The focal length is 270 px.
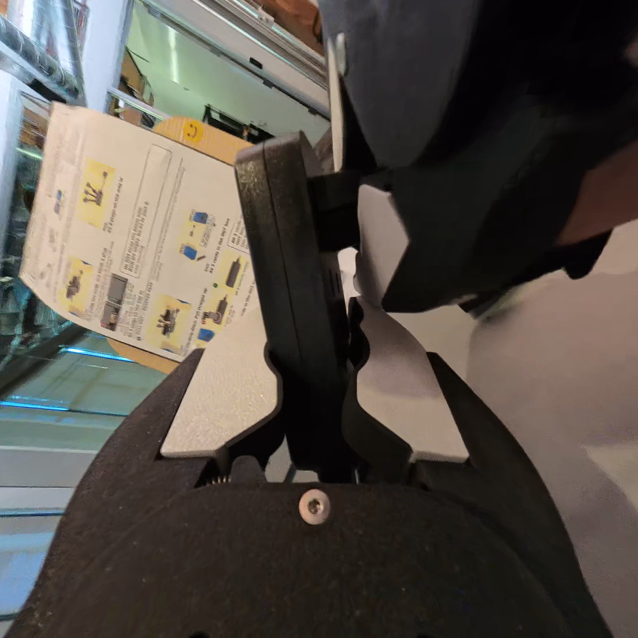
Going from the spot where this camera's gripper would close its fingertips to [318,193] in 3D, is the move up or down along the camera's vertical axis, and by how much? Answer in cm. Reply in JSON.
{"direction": "up", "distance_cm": 3.3}

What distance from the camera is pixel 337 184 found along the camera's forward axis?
3.43 inches

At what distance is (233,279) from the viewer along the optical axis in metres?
0.37

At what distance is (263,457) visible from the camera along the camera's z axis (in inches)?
2.90

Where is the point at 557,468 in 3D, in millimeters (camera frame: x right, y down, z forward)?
(152, 95, 171)

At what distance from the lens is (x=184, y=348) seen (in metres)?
0.39

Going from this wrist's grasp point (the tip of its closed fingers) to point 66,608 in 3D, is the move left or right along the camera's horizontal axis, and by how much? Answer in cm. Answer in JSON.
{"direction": "left", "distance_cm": 3.5}

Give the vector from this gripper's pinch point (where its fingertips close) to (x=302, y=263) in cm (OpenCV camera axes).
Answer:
(-0.4, -1.0, -5.7)

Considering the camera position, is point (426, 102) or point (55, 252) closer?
point (426, 102)

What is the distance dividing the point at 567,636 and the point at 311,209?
99 mm

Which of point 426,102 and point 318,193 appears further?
point 318,193

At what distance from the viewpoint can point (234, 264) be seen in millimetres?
365

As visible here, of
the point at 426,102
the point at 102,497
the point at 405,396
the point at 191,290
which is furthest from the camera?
the point at 191,290

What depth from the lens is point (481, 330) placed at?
240 millimetres

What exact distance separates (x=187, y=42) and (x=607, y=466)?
4733 mm

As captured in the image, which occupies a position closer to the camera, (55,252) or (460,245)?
(460,245)

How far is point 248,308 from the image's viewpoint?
375mm

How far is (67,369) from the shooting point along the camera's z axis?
4.02 m

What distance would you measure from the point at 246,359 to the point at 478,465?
0.227 ft

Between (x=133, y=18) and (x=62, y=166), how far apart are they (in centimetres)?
441.5

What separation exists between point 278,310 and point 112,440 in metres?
0.06

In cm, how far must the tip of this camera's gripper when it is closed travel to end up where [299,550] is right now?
11.0

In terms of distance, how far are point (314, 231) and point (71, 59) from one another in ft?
12.64

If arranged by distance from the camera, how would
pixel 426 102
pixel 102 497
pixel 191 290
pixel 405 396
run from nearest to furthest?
pixel 426 102 → pixel 102 497 → pixel 405 396 → pixel 191 290

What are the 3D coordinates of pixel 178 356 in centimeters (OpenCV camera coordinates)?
(-20.8, 5.6, 39.6)

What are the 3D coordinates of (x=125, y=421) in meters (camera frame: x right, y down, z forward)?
(-0.049, 0.026, 0.068)

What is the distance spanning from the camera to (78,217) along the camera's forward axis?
36.6 centimetres
